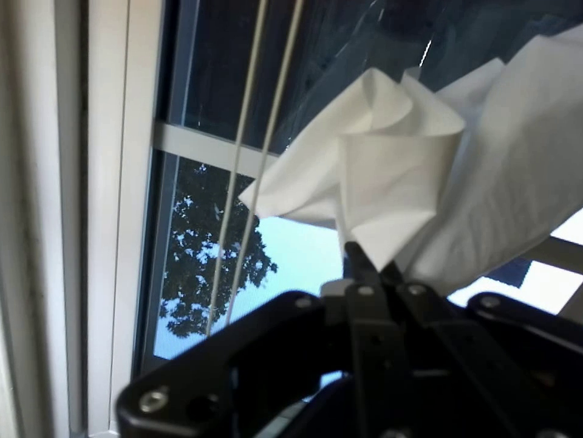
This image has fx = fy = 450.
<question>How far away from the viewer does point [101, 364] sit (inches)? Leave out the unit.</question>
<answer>12.3</answer>
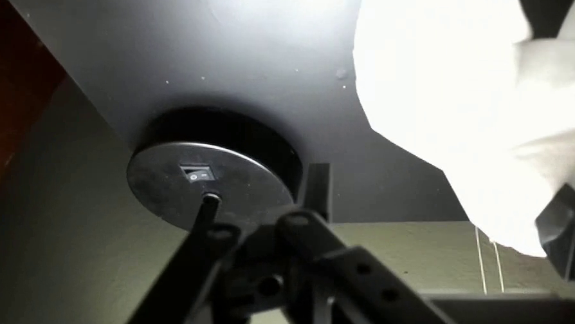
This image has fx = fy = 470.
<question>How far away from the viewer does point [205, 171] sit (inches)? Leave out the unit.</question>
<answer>12.4</answer>
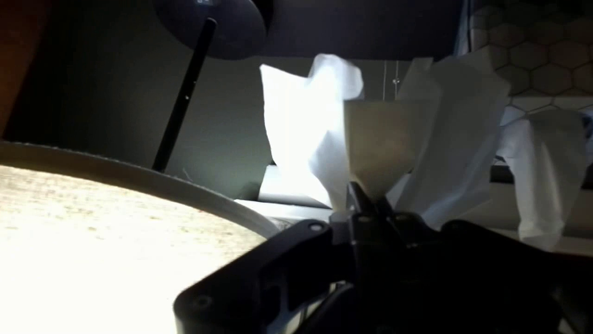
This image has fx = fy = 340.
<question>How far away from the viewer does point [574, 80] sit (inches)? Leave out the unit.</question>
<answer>9.1</answer>
